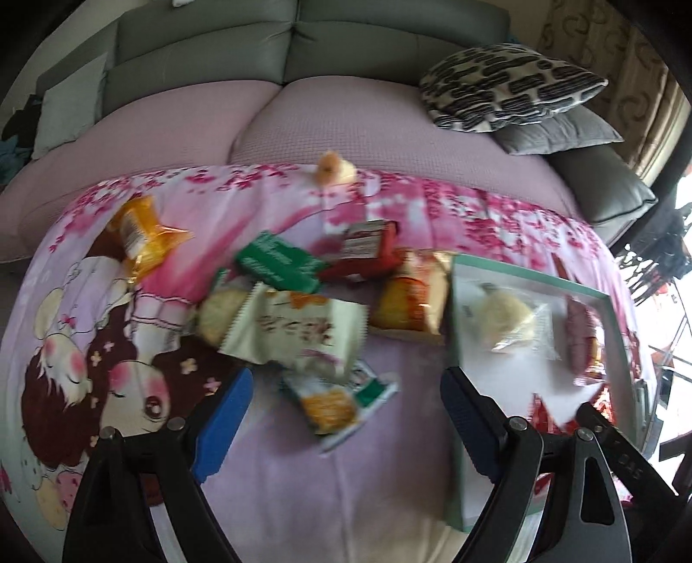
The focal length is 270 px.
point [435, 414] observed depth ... 18.1 centimetres
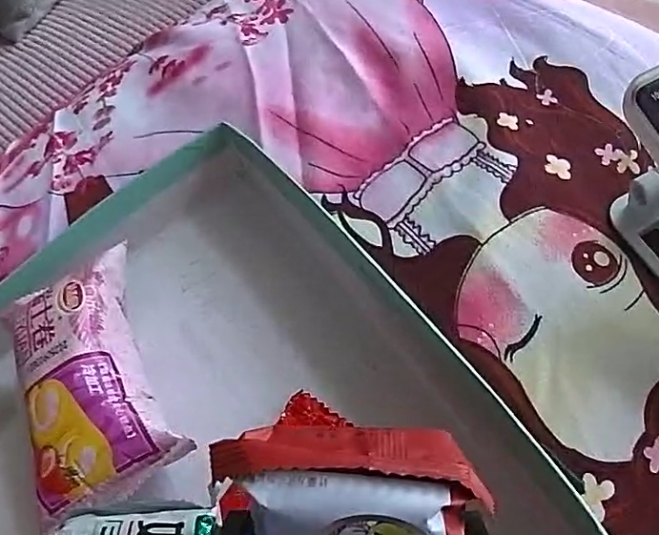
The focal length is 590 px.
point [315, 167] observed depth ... 26.0 centimetres
